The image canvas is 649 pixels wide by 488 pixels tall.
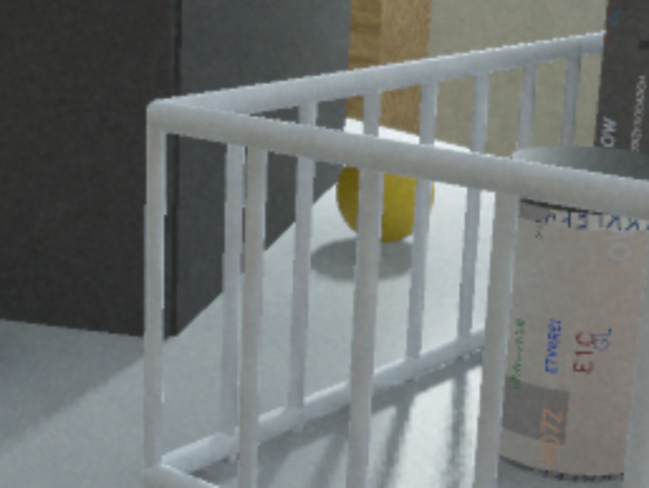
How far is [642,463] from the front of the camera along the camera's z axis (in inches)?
16.56

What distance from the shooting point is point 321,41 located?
40.78 inches

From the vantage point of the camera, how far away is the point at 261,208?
0.495m

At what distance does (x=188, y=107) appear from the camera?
507 millimetres

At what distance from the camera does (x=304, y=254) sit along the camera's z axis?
60.7 centimetres

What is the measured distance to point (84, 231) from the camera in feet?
2.416

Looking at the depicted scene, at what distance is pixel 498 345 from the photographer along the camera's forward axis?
1.455 feet

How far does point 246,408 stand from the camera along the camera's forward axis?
514mm

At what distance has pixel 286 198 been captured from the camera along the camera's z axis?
0.972 m
